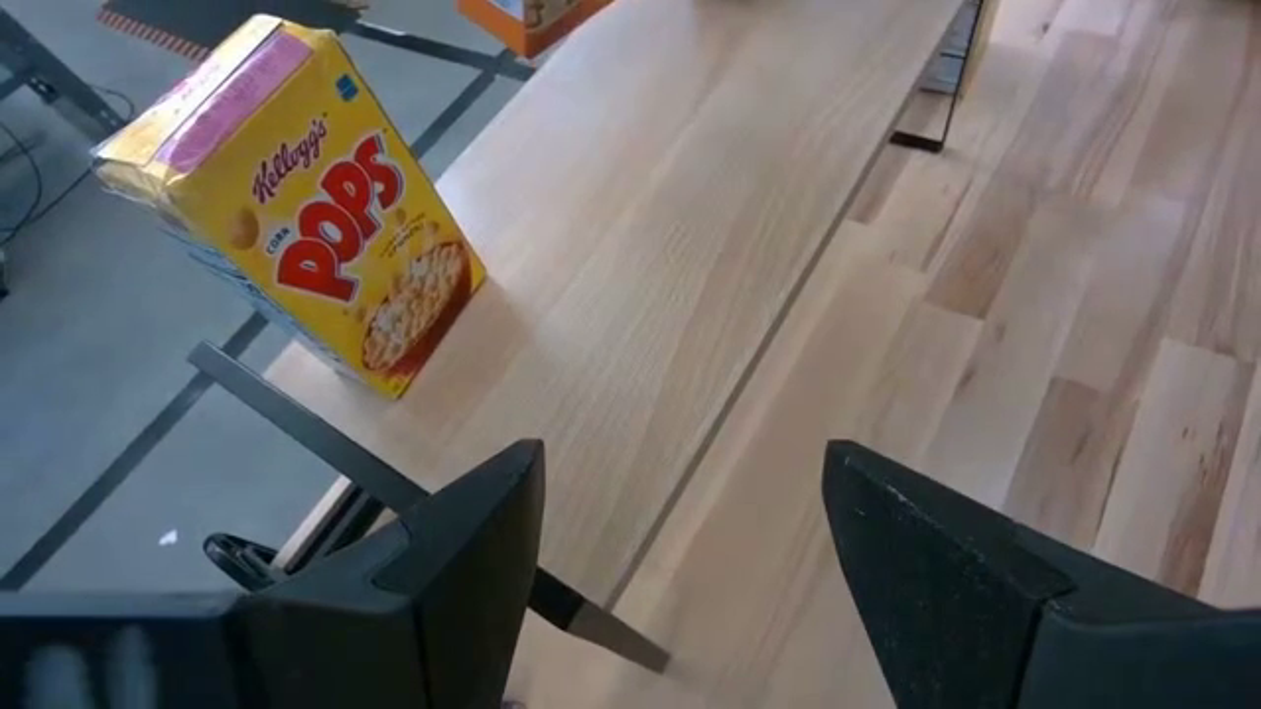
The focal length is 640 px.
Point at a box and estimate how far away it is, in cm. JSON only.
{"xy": [268, 164], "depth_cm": 19.1}
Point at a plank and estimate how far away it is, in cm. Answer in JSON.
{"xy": [1157, 522], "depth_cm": 32.1}
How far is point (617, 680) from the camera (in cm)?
33.5
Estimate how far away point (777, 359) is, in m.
0.410
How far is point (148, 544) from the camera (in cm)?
145.2
